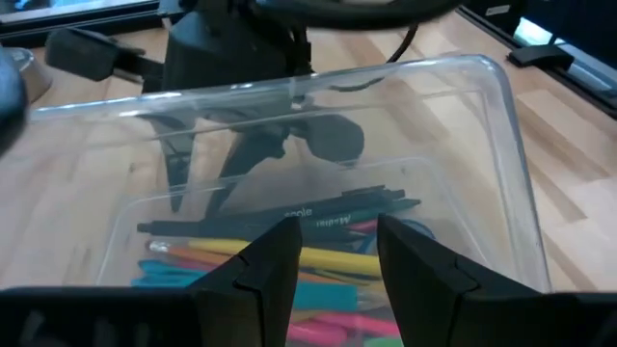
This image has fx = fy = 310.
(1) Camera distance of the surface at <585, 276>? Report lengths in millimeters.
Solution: 178 mm
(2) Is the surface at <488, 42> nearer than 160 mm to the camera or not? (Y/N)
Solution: N
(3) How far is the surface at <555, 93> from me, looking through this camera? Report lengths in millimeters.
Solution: 294 mm
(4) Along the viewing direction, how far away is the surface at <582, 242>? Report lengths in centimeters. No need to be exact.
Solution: 19 cm
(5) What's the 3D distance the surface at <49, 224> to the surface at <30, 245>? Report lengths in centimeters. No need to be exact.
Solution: 2 cm
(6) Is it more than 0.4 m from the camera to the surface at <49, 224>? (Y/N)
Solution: N
